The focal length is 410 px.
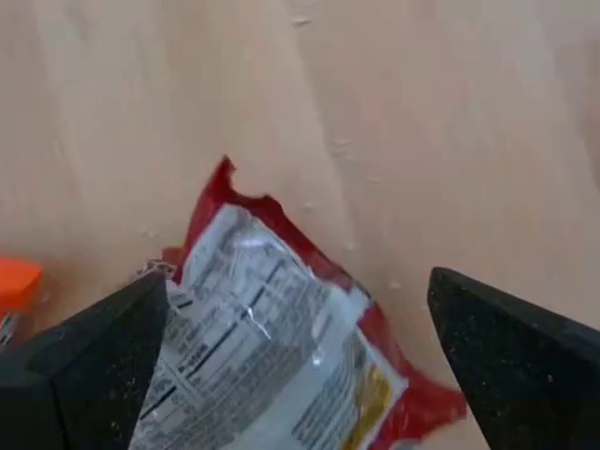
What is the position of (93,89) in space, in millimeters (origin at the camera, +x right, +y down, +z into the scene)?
(-79, -52, 147)

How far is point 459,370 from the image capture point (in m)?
0.097

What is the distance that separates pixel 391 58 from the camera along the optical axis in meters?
0.160

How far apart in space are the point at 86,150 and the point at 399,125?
120mm

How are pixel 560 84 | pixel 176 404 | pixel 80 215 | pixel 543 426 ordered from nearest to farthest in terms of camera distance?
pixel 543 426 < pixel 176 404 < pixel 80 215 < pixel 560 84

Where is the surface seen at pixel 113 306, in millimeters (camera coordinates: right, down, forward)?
(-39, 17, 81)

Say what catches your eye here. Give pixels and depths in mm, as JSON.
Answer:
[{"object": "red noodle packet", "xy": [268, 338], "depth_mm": 104}]

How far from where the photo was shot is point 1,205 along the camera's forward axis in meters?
0.142

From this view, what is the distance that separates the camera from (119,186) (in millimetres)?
147

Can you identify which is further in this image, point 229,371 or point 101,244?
point 101,244

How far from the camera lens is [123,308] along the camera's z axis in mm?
80

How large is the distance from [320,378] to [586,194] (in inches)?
5.07

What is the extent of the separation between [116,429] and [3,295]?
0.074 m

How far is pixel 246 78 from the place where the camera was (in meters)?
0.154

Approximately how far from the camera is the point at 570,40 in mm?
167

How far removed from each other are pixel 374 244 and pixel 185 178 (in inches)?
2.96

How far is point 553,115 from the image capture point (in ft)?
0.541
